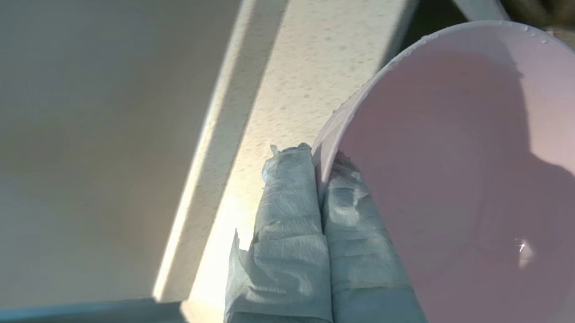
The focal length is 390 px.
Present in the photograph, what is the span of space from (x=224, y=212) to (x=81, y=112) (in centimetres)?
19.5

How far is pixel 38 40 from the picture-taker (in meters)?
0.340

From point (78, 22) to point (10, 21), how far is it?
5.3 centimetres

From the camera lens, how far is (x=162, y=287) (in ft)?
1.618

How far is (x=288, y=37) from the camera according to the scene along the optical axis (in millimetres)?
437

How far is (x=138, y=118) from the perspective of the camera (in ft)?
1.363

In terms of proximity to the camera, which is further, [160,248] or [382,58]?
[160,248]

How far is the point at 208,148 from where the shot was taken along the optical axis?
46.2cm

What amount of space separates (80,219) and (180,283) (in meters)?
0.154

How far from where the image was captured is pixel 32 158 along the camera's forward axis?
14.52 inches

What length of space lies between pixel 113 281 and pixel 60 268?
0.063 meters

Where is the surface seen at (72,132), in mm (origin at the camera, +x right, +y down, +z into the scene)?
(-211, -28, 382)

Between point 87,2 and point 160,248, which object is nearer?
point 87,2

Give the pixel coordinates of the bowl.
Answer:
[494,205]

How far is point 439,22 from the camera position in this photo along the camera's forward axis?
1.170 feet

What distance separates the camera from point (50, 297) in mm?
432

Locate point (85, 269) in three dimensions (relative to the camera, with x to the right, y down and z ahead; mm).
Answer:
(-232, 124, 440)
